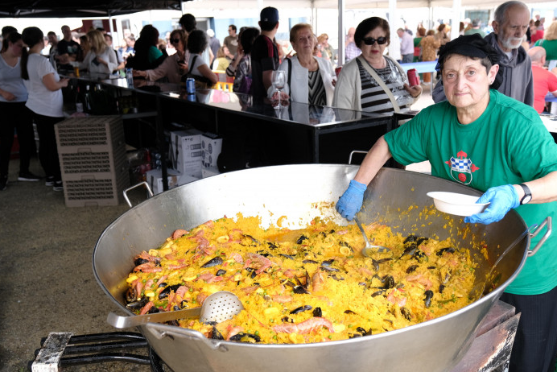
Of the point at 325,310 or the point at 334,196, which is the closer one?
the point at 325,310

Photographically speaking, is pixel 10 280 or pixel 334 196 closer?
pixel 334 196

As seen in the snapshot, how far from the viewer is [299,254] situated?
1.69 metres

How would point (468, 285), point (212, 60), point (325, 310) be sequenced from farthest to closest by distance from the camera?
point (212, 60) → point (468, 285) → point (325, 310)

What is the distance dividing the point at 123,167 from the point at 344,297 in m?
4.51

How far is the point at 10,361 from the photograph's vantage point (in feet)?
8.95

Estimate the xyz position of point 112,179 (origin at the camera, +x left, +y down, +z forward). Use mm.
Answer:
(1813, -67, 5093)

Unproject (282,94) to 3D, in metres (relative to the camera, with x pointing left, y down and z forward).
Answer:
(-0.04, -0.74, 3.75)

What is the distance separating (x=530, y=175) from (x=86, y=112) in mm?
5594

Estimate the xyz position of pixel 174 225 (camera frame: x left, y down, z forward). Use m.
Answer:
(0.40, 0.15, 1.78)

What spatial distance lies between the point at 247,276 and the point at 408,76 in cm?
276

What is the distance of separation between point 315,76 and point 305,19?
70.0 ft

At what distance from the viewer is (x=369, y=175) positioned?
1.89m

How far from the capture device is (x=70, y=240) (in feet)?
14.1

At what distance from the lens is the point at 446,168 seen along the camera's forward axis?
188 centimetres

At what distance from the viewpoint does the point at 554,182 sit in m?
1.41

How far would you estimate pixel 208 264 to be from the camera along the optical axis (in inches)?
62.1

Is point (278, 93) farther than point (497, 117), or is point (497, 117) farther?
point (278, 93)

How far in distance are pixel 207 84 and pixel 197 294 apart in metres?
4.60

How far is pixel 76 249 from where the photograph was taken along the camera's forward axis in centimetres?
411

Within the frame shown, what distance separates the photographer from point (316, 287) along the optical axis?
1397 millimetres

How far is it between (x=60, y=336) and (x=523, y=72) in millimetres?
3284

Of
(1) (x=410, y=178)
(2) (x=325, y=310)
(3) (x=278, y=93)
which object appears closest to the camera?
(2) (x=325, y=310)
